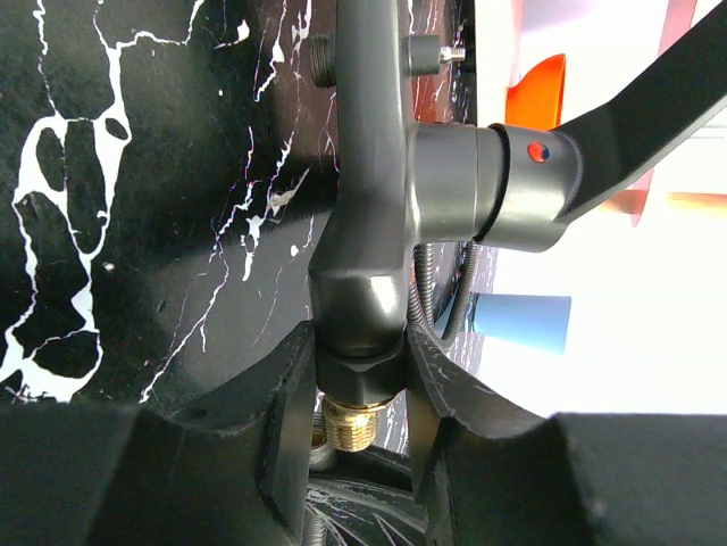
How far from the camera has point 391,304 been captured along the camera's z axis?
0.123 meters

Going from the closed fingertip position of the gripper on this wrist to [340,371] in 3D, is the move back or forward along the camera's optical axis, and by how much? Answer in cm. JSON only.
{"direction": "back", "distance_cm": 2.0}

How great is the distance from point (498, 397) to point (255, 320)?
0.125m

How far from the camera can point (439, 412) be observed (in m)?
0.077

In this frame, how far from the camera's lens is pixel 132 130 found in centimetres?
12.4

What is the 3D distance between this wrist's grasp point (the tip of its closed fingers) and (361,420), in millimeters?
29

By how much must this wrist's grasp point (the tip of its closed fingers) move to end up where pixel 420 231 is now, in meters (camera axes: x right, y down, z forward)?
(0.024, -0.038, 0.028)

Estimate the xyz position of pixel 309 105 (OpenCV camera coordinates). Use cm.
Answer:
(-2.5, -7.9, 20.2)

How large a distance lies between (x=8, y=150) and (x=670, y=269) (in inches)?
34.59

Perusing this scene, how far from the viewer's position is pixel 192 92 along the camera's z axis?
14.1 cm

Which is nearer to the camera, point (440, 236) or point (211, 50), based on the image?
point (211, 50)

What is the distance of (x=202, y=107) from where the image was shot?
0.146 meters

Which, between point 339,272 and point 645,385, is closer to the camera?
point 339,272

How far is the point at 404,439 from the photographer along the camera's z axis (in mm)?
79

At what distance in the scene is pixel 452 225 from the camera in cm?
17.6

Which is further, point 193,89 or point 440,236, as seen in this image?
point 440,236

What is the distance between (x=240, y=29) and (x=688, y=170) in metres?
0.872

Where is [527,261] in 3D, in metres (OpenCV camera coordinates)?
(0.306, -0.030, 0.833)

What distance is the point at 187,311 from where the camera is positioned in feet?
0.498

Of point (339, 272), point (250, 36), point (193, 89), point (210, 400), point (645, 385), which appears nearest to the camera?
point (210, 400)

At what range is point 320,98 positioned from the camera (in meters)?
0.210

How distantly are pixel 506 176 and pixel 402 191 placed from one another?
5.3 cm

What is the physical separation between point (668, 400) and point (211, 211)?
79.6cm

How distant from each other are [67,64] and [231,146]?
59mm

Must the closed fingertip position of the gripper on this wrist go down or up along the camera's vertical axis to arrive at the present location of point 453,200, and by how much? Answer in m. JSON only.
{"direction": "up", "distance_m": 0.048}

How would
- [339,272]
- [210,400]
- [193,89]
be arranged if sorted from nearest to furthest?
[210,400], [339,272], [193,89]

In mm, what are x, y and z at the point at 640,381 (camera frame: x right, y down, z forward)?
(450, 171, 719)
